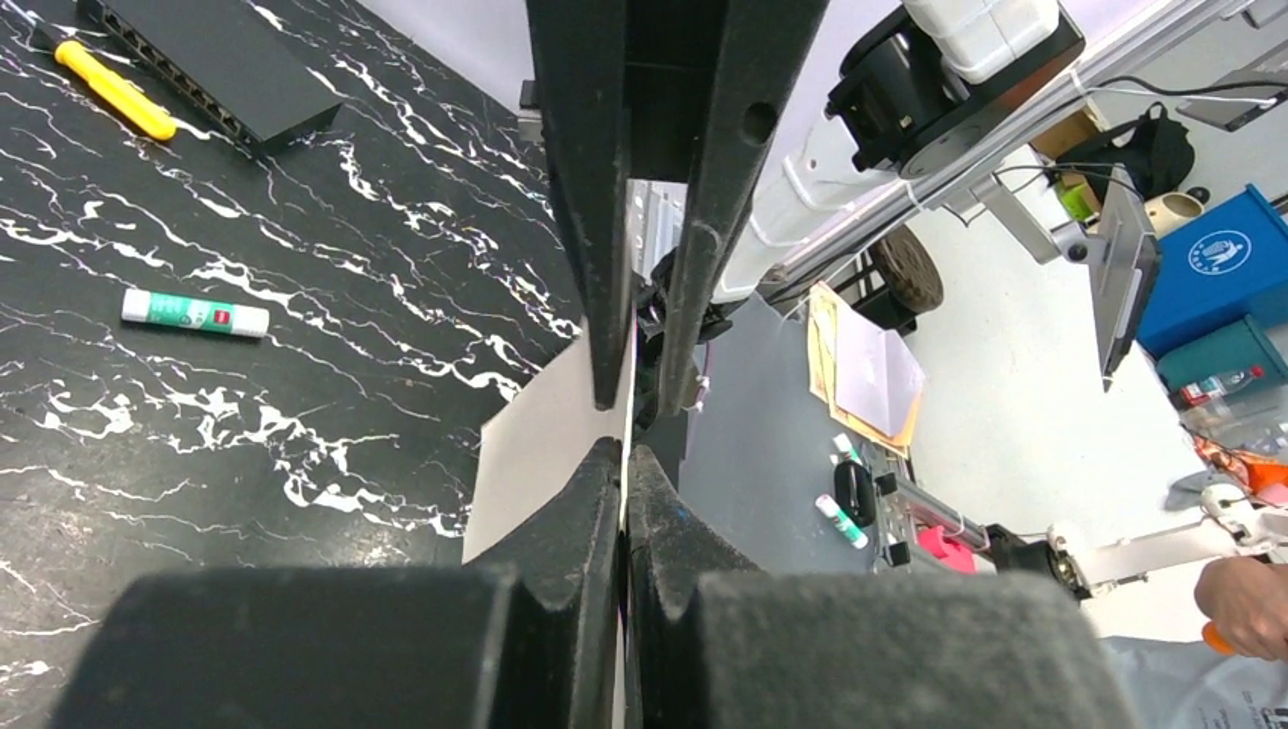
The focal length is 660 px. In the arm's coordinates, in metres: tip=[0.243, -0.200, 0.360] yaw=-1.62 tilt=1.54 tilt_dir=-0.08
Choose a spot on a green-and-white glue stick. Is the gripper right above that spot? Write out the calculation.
Green-and-white glue stick: at (167, 310)
Going straight down, the gripper lands at: (236, 691)
Gap right in the picture: about -0.115 m
Gap up in the picture: about 0.205 m
Picture right, in the arm's axes = (cos(yaw), sin(yaw)) = (cos(-1.62), sin(-1.62)) = (-0.049, -0.999)
Picture up, in the arm's axes = (-sin(yaw), cos(yaw)) = (0.999, -0.049)
Move = gap right * picture right + gap up * picture up = -0.115 * (-0.049, -0.999) + 0.205 * (0.999, -0.049) = (0.210, 0.105) m
Target = tip + move = (0.243, -0.200) + (0.210, 0.105) = (0.453, -0.095) m
Distance to move = sqrt(0.210^2 + 0.105^2) = 0.235 m
Lined up (within 0.02 m)? 0.235 >= 0.02, so no
